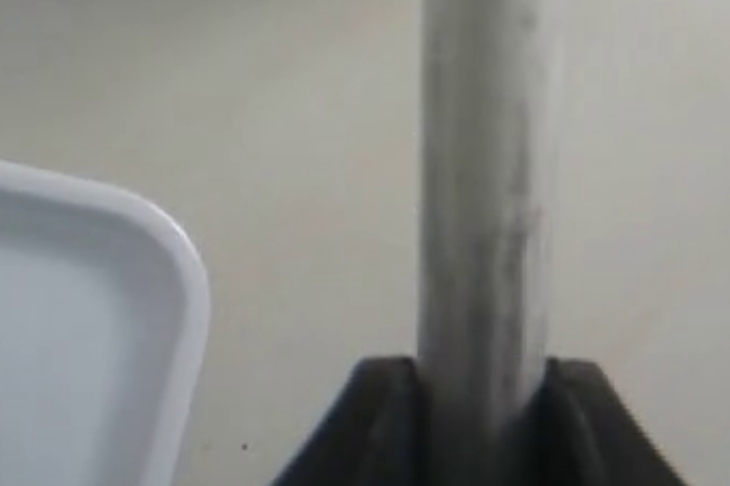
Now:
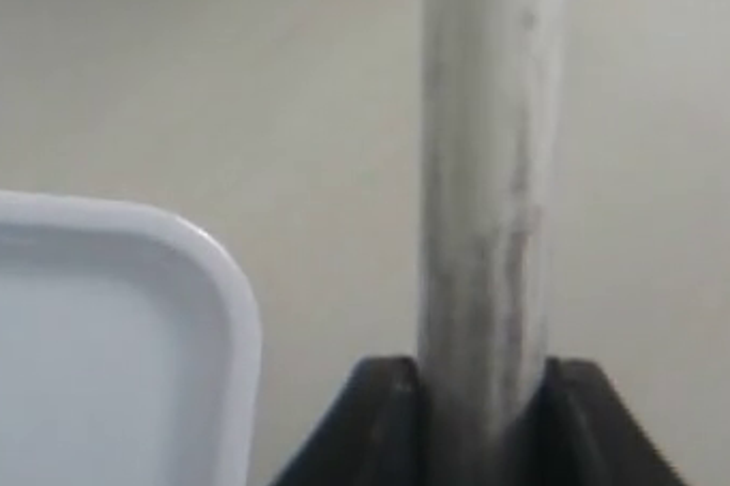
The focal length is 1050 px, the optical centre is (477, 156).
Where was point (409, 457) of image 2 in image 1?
on the gripper
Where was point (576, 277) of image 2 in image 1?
hidden
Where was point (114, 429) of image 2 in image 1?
[61, 395]
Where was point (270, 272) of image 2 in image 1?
[221, 269]
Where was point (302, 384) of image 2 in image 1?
[237, 375]
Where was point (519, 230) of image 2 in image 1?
moved
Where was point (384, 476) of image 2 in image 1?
on the gripper
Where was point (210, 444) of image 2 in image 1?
[147, 419]
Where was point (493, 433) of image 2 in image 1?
moved
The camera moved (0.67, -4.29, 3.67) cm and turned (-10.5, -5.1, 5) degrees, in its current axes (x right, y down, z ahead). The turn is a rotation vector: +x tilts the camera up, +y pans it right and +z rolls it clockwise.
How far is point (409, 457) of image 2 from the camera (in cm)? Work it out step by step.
Same point in image 1: it moves with the camera, so can't triangulate
Depth ~ 9.9 cm
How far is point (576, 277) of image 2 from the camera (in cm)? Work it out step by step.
Same point in image 1: hidden, so can't triangulate
Depth ~ 25.8 cm
